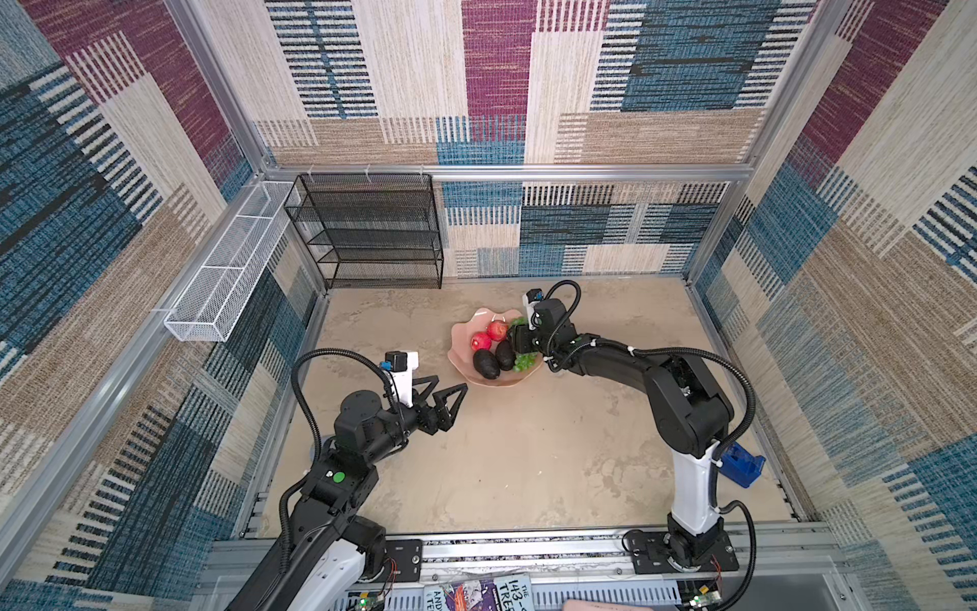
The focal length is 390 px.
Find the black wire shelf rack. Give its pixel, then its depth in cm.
(357, 231), 112.4 cm
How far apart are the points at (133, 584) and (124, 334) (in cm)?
39.1
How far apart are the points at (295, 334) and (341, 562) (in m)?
0.698
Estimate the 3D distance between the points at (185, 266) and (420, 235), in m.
0.576
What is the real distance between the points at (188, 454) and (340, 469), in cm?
39.2
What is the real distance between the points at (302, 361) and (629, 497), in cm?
70.1
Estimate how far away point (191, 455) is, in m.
0.731
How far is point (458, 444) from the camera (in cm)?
89.9
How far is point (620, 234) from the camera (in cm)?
115.9
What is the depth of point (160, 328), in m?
0.629
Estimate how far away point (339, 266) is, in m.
1.163
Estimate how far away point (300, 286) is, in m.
1.150
